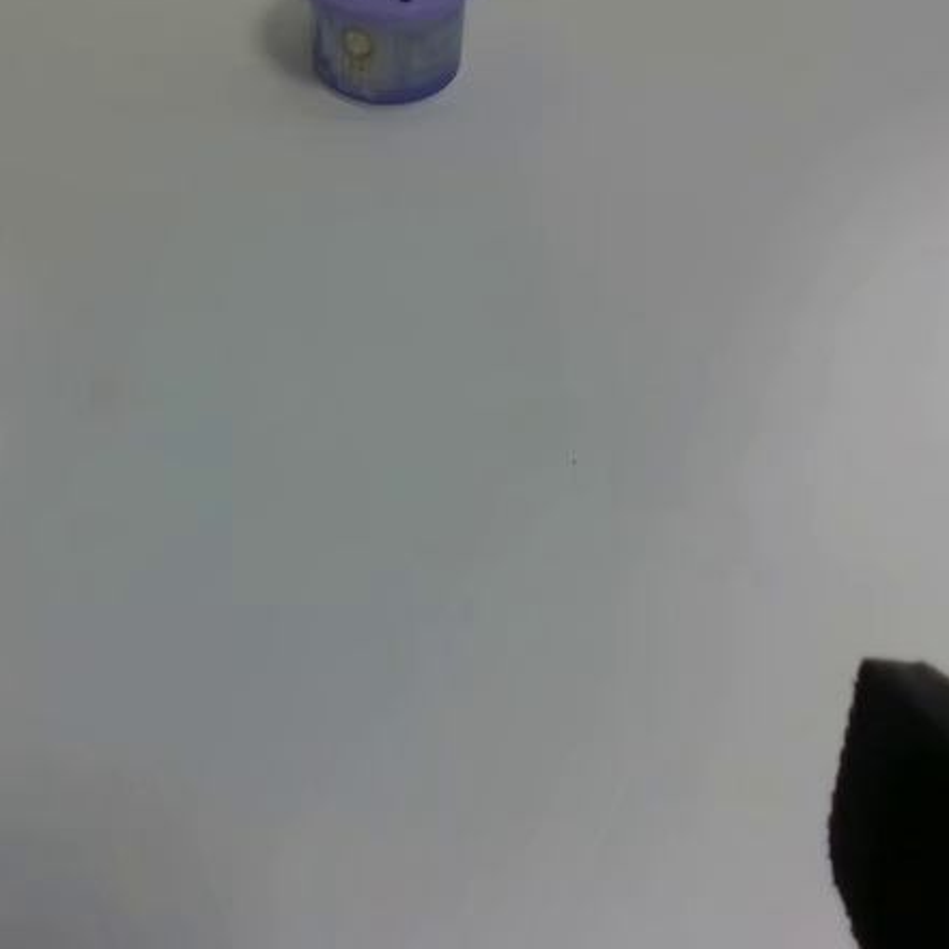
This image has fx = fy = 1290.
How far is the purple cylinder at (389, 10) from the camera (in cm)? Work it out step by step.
Real span: about 6.0 cm
Edge pixels: (313, 10), (463, 10)
Span in pixels = 463 - 313 = 150 px
Depth = focal length * real span / span in pixels = 1290 * 6.0 / 150 = 51.6 cm
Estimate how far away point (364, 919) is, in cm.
36.2
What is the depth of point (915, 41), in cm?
60.0
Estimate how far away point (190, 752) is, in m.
0.393
